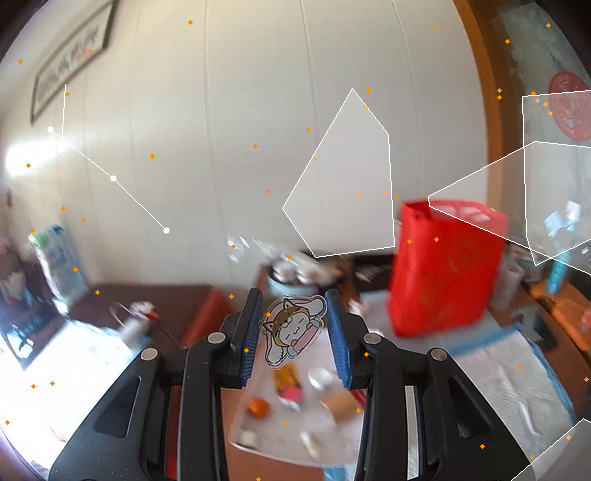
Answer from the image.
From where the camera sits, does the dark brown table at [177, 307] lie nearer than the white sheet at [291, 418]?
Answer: Nope.
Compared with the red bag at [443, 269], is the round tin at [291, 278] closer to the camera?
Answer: Nope.
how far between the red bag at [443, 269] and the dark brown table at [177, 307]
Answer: Approximately 87.6 cm.
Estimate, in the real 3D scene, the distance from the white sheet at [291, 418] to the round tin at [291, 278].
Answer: Approximately 39.8 cm.
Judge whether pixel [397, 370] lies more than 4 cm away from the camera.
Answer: Yep.
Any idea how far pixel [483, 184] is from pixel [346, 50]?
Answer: Approximately 79.9 cm.
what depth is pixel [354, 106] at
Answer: Approximately 67.4 cm.
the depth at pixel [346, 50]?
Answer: Approximately 59.1 cm.
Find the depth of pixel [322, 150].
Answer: Approximately 74.0 cm.
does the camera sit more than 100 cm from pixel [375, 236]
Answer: Nope.
